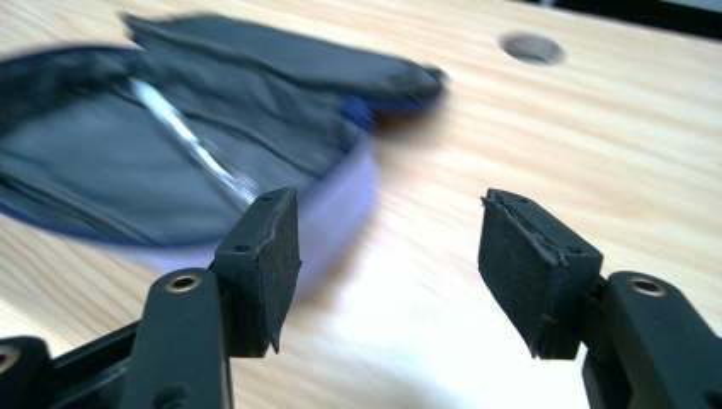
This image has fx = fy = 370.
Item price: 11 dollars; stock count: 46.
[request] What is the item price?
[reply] The item price is 11 dollars.
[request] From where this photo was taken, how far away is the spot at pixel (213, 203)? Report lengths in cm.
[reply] Estimated at 18.7 centimetres.
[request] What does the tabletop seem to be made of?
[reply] It seems to be made of wood or a wood-look laminate.
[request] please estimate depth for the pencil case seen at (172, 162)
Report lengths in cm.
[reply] About 20.5 centimetres from the camera.
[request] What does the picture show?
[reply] Two black gripper fingers are held over a light table, with an open, dark-lined fabric case holding a pen-like item on the left.
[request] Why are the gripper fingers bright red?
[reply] They aren't red; the gripper fingers are black.
